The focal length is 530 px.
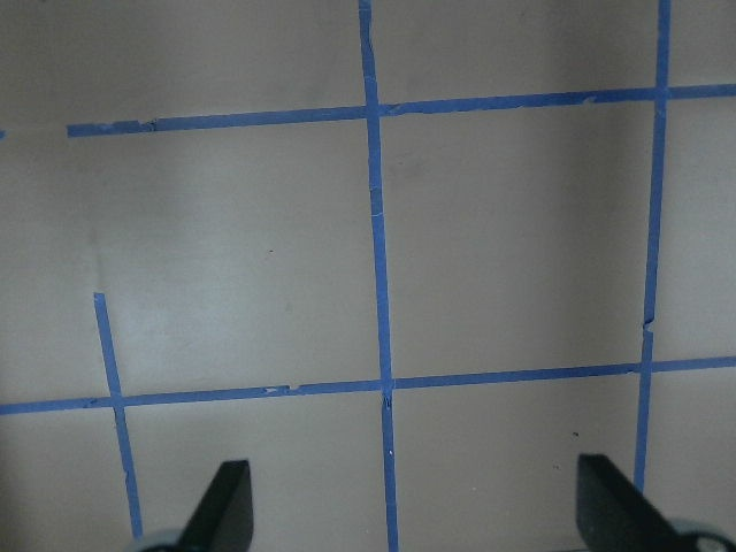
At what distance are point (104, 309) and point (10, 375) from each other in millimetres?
109

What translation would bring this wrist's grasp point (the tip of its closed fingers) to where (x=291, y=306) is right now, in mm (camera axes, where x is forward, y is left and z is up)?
(308, 84, 30)

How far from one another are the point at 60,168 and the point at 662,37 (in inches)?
19.84

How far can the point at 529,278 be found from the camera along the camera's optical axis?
0.467 meters

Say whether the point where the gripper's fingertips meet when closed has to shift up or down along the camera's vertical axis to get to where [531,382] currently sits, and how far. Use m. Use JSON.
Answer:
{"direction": "down", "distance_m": 0.041}

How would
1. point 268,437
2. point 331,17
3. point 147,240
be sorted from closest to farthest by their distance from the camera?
point 331,17 → point 147,240 → point 268,437

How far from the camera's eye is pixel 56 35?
1.368 feet

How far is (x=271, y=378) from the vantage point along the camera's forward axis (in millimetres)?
482

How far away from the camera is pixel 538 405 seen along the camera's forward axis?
493 mm

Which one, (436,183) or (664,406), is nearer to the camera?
(436,183)

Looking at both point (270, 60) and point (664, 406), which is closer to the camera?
point (270, 60)

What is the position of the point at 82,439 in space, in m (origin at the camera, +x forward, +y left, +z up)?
(0.490, 0.270, -0.155)

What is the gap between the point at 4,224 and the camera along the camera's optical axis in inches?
17.61

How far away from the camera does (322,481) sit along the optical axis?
0.504m

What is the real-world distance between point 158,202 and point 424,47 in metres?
0.254

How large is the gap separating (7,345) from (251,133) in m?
0.289

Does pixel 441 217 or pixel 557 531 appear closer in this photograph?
pixel 441 217

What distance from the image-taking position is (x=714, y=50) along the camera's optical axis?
43.0 cm

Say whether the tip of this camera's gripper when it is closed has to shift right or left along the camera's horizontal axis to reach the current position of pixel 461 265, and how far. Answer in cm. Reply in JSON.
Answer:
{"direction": "right", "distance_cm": 6.5}

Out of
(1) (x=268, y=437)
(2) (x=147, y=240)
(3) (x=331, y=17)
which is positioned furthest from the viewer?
(1) (x=268, y=437)

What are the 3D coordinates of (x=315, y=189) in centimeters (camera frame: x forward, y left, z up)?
(44.7, 4.9, 7.0)

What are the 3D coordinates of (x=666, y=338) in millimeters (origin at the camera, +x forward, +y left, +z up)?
(482, -265, -60)

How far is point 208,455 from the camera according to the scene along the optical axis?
1.628 feet

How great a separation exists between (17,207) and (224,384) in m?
0.230

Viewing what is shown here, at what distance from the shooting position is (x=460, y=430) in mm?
496

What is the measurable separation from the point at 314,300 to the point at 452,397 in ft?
0.509

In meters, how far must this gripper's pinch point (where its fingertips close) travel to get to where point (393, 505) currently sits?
0.388
